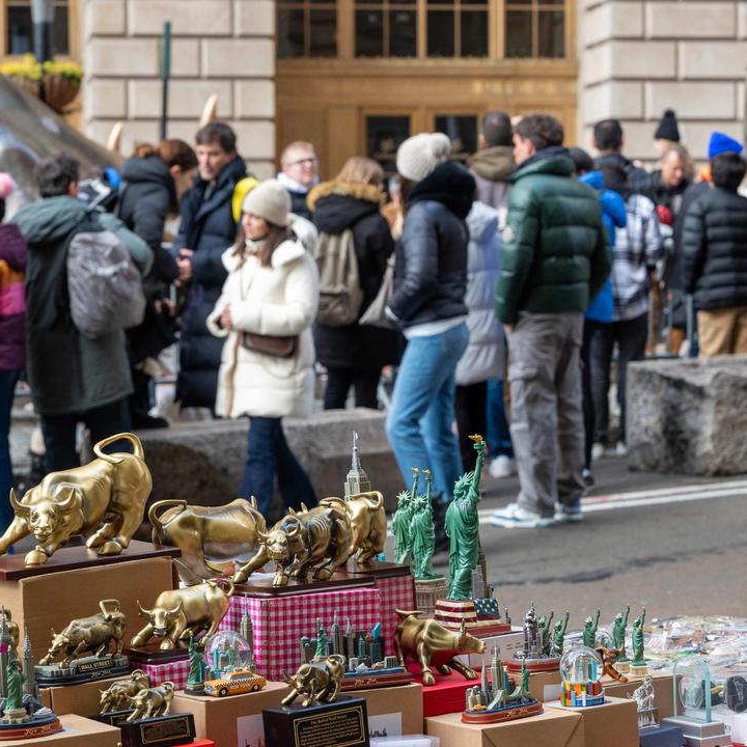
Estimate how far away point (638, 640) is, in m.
4.074
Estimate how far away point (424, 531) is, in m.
4.387
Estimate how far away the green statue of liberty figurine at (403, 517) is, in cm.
442.6
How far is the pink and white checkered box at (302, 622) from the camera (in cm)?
386.5
